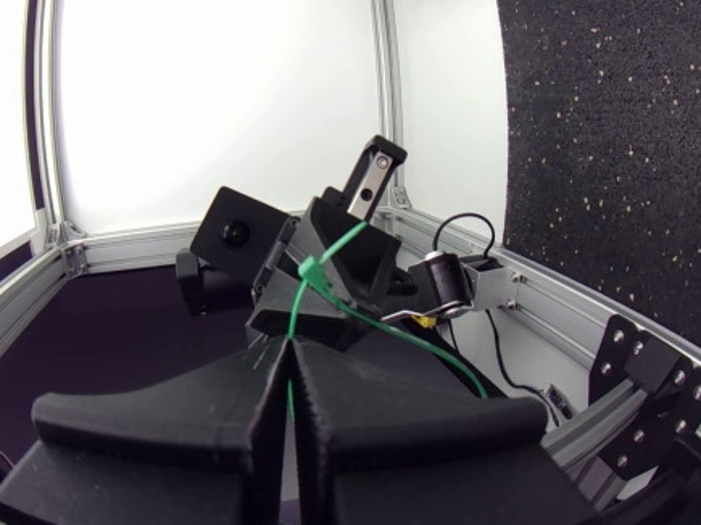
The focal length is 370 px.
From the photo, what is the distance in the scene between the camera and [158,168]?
65.8 cm

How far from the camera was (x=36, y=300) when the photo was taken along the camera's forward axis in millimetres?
466

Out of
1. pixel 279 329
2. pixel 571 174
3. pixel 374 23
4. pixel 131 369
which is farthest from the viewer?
pixel 131 369

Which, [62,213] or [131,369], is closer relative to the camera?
[62,213]

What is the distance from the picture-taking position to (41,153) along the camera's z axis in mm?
516

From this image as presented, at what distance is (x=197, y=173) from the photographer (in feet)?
2.270

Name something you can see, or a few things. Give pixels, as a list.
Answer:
- tie [313,277]

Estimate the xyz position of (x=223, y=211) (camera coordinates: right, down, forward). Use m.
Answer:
(-0.071, -0.028, 0.194)

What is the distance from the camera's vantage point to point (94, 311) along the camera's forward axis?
2485 millimetres

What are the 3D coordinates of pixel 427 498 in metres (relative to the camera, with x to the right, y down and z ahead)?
(0.011, 0.029, 0.038)

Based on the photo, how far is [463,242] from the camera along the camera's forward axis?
0.588 meters

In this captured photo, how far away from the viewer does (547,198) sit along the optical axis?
0.420m

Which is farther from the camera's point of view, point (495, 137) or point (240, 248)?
point (495, 137)

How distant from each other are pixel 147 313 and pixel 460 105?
2.792m

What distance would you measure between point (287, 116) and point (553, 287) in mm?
600

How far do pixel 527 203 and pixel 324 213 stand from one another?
1.268 ft

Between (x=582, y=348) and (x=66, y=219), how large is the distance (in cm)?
92.3

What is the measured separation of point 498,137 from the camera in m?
0.497
